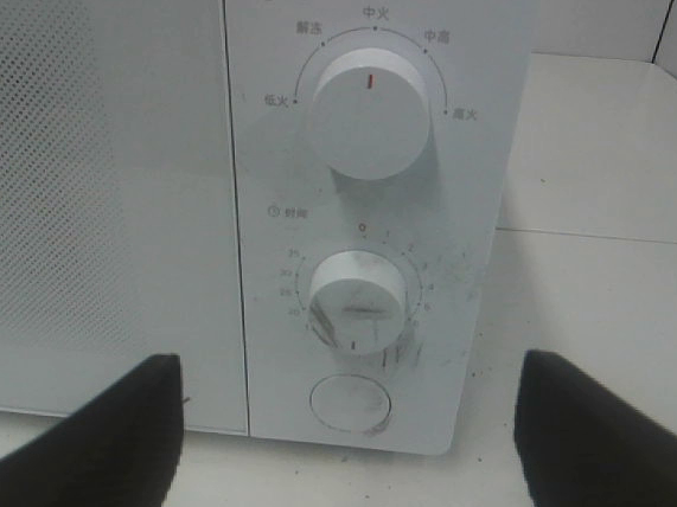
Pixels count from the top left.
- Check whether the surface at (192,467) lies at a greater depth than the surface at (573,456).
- Yep.
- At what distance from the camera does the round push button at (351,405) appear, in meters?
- Approx. 0.263 metres.
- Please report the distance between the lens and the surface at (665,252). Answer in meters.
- Approx. 0.471 metres.
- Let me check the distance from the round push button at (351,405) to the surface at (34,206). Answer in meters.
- Approx. 0.152 metres.
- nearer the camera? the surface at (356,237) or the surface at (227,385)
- The surface at (356,237).
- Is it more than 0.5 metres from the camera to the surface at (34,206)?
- Nope.
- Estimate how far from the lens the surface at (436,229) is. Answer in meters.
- Approx. 0.211 metres.
